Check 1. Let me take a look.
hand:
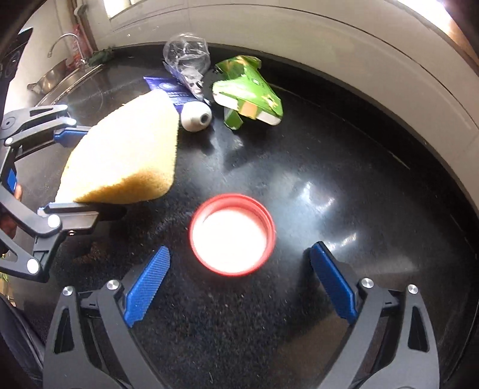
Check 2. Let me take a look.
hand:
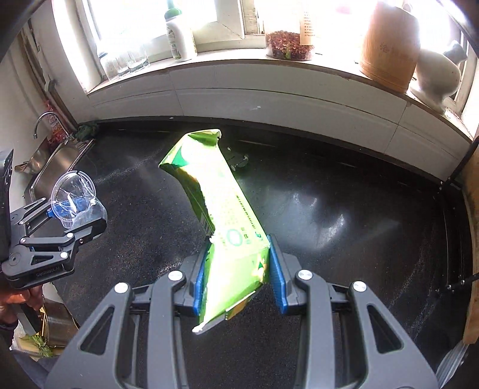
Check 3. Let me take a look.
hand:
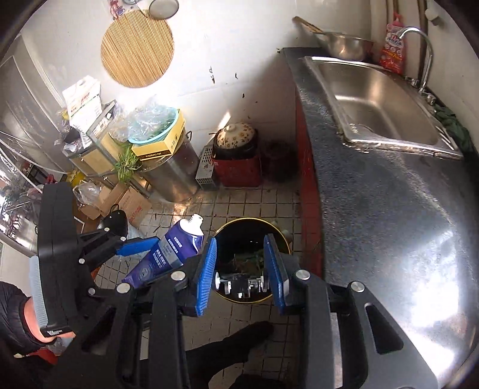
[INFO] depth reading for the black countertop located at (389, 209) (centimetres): 19.9
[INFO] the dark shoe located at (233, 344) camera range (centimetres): 56.6
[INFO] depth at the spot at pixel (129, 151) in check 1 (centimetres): 7.3
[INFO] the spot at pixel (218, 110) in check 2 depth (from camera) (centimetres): 35.2
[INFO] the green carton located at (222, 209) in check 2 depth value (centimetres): 10.6
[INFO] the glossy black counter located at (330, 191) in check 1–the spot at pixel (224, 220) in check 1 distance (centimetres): 8.7
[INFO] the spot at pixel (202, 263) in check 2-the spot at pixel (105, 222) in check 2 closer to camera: spot at pixel (202, 263) in check 2
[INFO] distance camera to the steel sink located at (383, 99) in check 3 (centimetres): 46.6
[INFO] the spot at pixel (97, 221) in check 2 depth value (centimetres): 14.4
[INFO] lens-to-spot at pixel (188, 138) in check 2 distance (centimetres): 12.7
